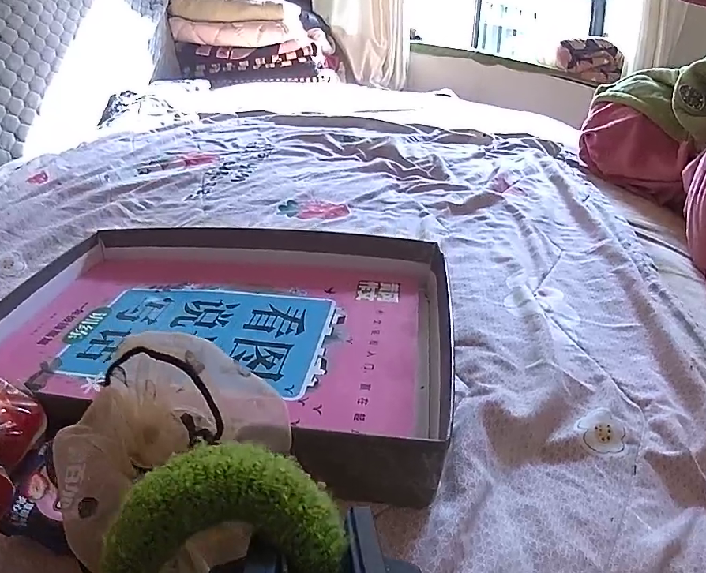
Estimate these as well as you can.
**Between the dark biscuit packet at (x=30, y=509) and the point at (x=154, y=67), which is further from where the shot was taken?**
point at (x=154, y=67)

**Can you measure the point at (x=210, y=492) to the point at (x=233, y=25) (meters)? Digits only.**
2.04

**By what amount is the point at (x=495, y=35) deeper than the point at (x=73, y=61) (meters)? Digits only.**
2.05

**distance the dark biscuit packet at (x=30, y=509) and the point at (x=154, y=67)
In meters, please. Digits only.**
1.80

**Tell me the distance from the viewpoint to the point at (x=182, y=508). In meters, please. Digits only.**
0.09

